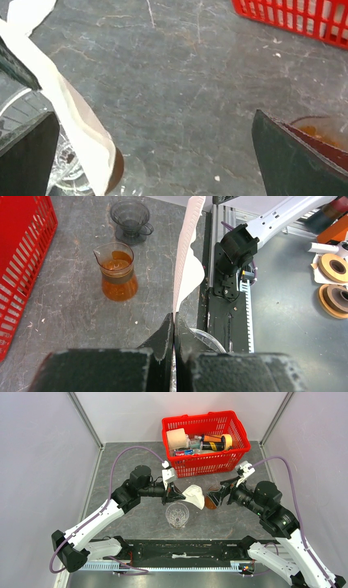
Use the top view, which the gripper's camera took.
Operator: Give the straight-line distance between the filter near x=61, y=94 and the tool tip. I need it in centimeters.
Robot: It measures 9 cm.
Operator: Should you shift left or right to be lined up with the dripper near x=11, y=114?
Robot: Going by the photo, left.
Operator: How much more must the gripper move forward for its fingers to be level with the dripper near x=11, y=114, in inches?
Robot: Estimated 4 in.
